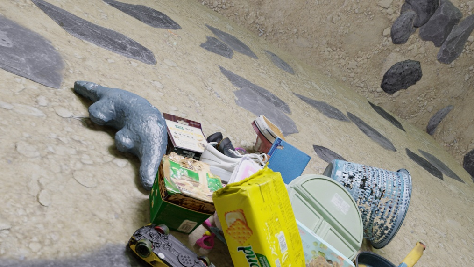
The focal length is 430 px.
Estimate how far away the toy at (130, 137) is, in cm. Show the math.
Endpoints: (75, 81), (153, 182)
Actual size ~ 27.2 cm
Apparent size = sqrt((153 - 75)**2 + (182 - 81)**2) = 128 px
Distance = focal length * actual size / apparent size = 430 * 27.2 / 128 = 91.4 cm
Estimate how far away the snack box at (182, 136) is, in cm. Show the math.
Endpoints: (163, 113), (199, 159)
Actual size ~ 13.8 cm
Apparent size = sqrt((199 - 163)**2 + (159 - 113)**2) = 58 px
Distance = focal length * actual size / apparent size = 430 * 13.8 / 58 = 102.3 cm
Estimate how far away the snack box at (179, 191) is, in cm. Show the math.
Endpoints: (195, 160), (172, 230)
Actual size ~ 13.3 cm
Apparent size = sqrt((195 - 172)**2 + (230 - 160)**2) = 74 px
Distance = focal length * actual size / apparent size = 430 * 13.3 / 74 = 77.3 cm
